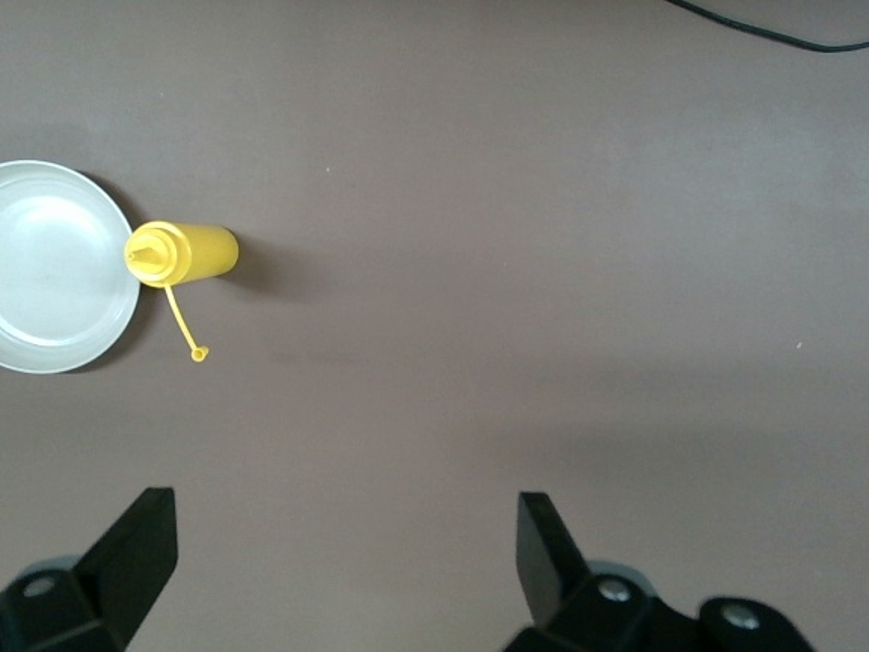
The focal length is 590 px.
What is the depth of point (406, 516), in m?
0.58
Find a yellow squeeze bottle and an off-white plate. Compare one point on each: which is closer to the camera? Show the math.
Yellow squeeze bottle: at (166, 252), depth ≈ 40.9 cm
Off-white plate: at (35, 289), depth ≈ 55.8 cm
Depths: 40.9 < 55.8
Closer to the camera: yellow squeeze bottle
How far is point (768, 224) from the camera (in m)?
0.55
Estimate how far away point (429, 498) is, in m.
0.58
